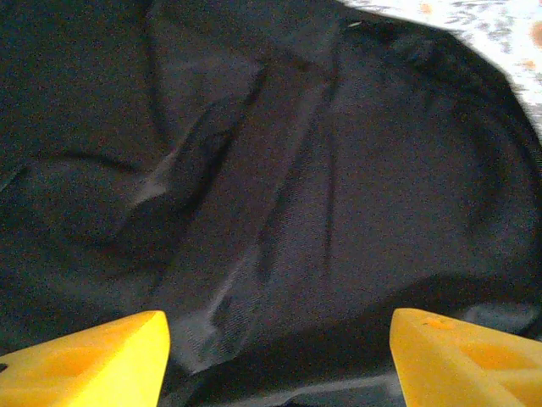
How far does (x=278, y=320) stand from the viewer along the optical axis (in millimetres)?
199

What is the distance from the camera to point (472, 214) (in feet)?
0.773

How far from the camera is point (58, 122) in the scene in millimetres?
203

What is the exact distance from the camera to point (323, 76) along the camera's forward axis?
264mm

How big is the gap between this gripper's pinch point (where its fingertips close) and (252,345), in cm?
10.8

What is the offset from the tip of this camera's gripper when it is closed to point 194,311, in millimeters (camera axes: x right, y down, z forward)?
(-43, 21, 77)

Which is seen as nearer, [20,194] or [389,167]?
[20,194]

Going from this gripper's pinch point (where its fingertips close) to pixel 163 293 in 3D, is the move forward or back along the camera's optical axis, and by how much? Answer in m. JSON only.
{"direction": "forward", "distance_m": 0.076}

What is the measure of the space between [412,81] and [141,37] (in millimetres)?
216

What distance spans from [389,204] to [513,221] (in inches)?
3.37

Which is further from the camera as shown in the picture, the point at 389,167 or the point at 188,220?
the point at 389,167

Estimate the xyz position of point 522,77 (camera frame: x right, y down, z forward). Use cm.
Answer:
(29.7, -15.1, 38.9)

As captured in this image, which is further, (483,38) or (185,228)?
(483,38)

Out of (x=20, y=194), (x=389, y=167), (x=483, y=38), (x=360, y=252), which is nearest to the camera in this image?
(x=20, y=194)

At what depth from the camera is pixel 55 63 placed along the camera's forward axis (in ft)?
0.717

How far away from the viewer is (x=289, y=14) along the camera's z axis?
0.265 meters

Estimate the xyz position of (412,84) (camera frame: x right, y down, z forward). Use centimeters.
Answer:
(11.6, -10.0, 27.5)

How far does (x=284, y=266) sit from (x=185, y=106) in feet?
0.410

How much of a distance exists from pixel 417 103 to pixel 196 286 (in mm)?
227

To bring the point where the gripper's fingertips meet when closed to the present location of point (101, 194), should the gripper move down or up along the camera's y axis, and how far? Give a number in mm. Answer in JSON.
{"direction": "up", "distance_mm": 40}

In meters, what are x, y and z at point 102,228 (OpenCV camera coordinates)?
(-0.095, 0.014, 0.182)

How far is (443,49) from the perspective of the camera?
266 millimetres

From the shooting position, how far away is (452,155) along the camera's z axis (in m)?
0.257

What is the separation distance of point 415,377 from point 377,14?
26.9cm

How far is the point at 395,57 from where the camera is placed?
0.274 metres

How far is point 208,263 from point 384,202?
134 mm

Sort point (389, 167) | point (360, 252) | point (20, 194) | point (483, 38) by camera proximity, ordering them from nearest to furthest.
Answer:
1. point (20, 194)
2. point (360, 252)
3. point (389, 167)
4. point (483, 38)
